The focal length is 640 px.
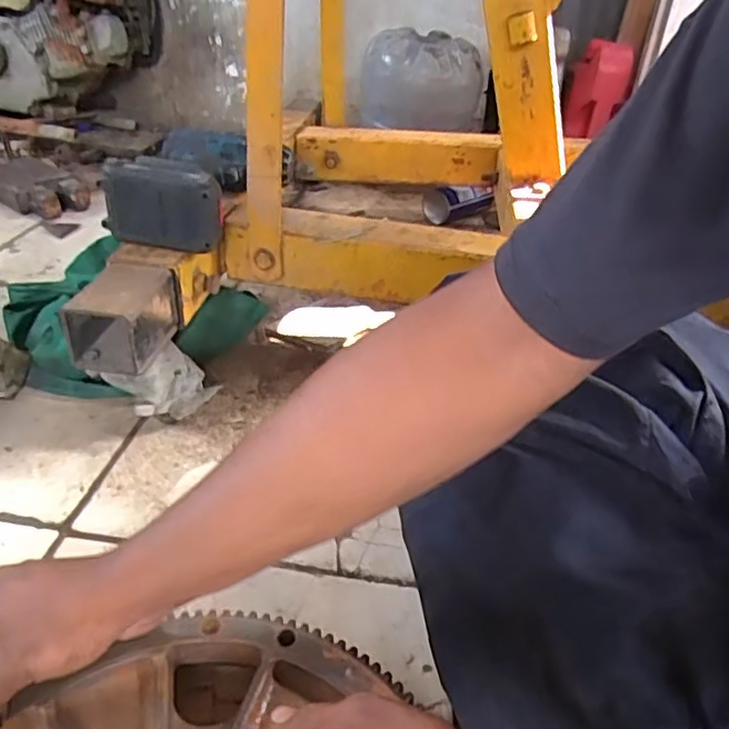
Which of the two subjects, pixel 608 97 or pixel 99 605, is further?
pixel 608 97

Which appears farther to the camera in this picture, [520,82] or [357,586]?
[520,82]

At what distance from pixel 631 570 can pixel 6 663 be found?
0.345 m

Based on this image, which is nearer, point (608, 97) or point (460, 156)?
point (460, 156)

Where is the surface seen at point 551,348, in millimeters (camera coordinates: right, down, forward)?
(88, -8, 300)

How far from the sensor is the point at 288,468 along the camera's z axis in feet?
1.056

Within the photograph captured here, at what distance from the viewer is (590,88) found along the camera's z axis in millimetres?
1171

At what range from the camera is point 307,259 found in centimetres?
70.6

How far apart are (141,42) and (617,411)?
1390 mm

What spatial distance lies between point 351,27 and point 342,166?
13.36 inches

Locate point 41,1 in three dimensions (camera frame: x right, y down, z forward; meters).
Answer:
(-0.605, -0.680, 1.194)

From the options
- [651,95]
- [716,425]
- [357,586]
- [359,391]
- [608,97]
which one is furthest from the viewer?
[608,97]

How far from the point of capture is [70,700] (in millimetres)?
382

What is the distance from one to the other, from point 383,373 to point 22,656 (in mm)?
246

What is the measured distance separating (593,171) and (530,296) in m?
0.058

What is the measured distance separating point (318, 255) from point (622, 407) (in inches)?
15.96

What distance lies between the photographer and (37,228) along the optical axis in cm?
107.8

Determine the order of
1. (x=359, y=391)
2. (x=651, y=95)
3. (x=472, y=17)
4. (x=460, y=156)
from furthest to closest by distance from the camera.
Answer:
(x=472, y=17), (x=460, y=156), (x=359, y=391), (x=651, y=95)

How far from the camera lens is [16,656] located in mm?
340

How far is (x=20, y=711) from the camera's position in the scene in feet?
1.202

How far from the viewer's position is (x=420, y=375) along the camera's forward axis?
30.8 cm

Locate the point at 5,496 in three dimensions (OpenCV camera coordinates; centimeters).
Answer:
(-32.3, 11.8, 57.3)

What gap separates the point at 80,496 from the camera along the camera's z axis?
0.581 m
